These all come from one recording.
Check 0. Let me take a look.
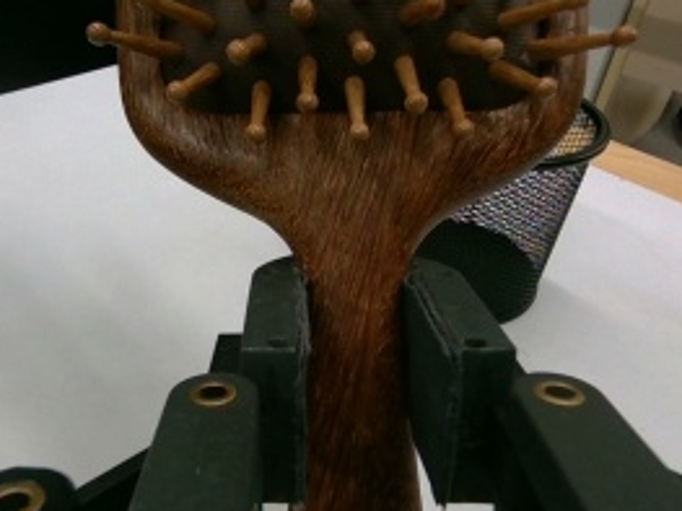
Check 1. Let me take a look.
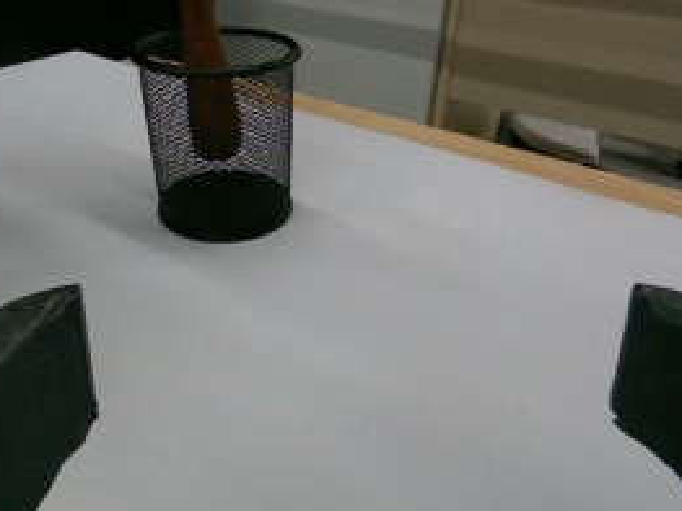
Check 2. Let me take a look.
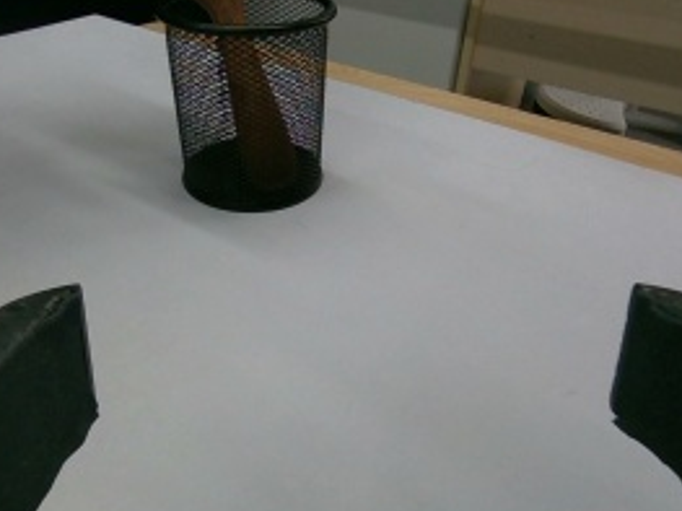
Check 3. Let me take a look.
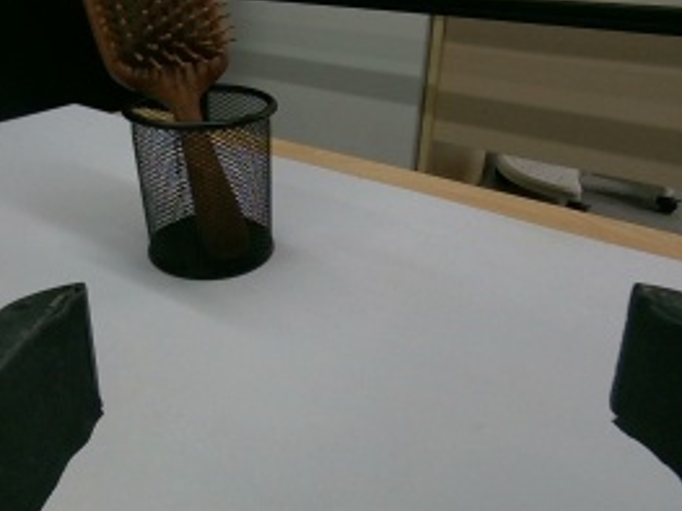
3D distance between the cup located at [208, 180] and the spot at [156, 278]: 2.9 inches
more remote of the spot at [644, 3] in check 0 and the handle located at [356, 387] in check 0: The spot at [644, 3] in check 0
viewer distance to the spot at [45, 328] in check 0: 10.5 inches
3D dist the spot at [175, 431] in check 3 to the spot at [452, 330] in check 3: 6.1 inches
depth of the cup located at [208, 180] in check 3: 12.4 inches
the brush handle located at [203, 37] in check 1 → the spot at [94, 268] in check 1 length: 5.4 inches
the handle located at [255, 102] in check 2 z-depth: 10.9 inches
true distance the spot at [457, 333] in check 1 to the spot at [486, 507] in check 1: 3.5 inches
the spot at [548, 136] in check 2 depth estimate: 18.0 inches
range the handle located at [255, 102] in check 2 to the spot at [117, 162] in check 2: 4.9 inches
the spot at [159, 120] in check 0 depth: 3.2 inches
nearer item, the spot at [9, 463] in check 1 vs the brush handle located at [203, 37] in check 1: The spot at [9, 463] in check 1
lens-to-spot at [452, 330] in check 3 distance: 12.2 inches
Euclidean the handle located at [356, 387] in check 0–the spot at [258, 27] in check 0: 2.1 inches
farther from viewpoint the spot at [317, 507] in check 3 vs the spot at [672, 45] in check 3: The spot at [672, 45] in check 3
